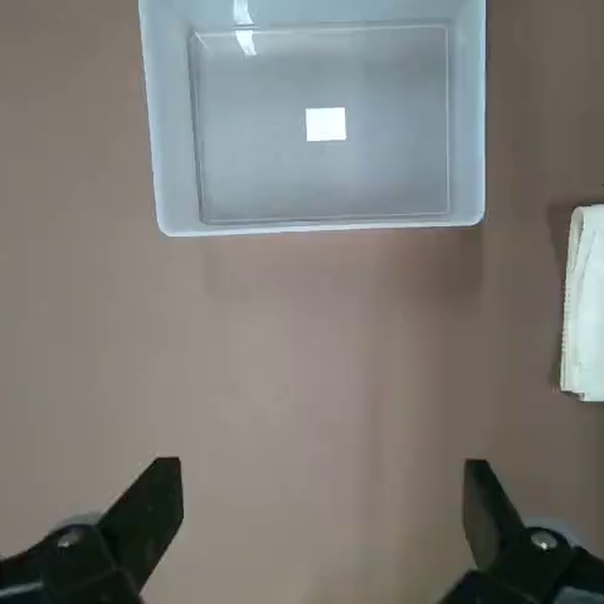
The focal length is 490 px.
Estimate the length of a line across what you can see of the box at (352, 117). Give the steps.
True size: about 32.9 cm
Endpoints: (150, 117), (483, 117)
Apparent size = 483 - 150 = 333 px
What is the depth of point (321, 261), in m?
0.585
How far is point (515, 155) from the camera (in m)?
0.566
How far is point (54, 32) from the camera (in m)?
0.547
